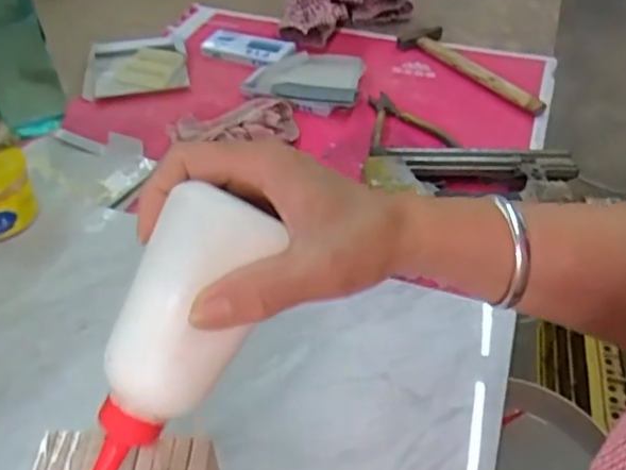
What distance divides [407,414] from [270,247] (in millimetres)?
238

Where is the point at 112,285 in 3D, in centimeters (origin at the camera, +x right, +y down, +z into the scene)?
(-17.0, 4.2, 55.7)

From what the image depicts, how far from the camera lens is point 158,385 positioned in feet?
0.929

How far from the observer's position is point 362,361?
507mm

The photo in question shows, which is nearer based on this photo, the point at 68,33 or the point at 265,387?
the point at 265,387

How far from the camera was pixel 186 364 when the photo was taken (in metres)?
0.284

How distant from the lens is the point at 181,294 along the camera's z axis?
0.276 meters

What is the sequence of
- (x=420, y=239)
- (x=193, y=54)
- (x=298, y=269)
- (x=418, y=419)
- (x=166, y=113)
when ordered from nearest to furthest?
(x=298, y=269)
(x=420, y=239)
(x=418, y=419)
(x=166, y=113)
(x=193, y=54)

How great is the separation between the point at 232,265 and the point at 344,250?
50mm

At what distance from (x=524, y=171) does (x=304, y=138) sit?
9.62 inches

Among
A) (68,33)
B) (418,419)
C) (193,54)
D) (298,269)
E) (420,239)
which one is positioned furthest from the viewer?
(68,33)

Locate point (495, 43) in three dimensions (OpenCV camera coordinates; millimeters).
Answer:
(270, -283, 957)

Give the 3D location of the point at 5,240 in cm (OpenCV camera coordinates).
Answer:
(-28.0, 0.5, 59.8)

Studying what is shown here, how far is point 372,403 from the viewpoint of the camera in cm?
48.0

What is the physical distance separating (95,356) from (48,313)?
6.6 cm

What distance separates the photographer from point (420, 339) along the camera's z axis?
0.521 metres

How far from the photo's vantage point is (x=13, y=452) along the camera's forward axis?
1.456 ft

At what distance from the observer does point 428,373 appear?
0.500 m

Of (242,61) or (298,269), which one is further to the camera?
(242,61)

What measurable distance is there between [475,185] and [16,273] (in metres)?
0.433

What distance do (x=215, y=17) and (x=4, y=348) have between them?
2.154 ft

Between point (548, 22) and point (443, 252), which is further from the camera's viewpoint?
point (548, 22)

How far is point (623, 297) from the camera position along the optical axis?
1.135ft
